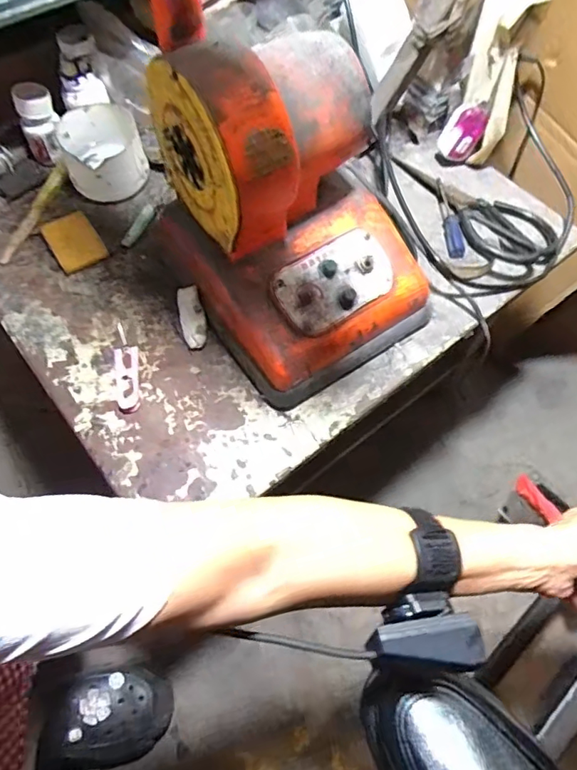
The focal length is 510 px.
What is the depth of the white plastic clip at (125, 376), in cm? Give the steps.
Opposite edges: (125, 346), (128, 414)
Real size ≈ 6.5 cm
Size in pixels = sqrt((128 - 125)^2 + (414 - 346)^2) = 68 px
Distance = focal length * real size / size in pixels = 510 * 6.5 / 68 = 48.8 cm
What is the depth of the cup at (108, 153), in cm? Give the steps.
Opposite edges: (86, 106), (117, 203)
Real size ≈ 11.6 cm
Size in pixels = sqrt((117 - 86)^2 + (203 - 106)^2) = 102 px
Distance = focal length * real size / size in pixels = 510 * 11.6 / 102 = 58.0 cm
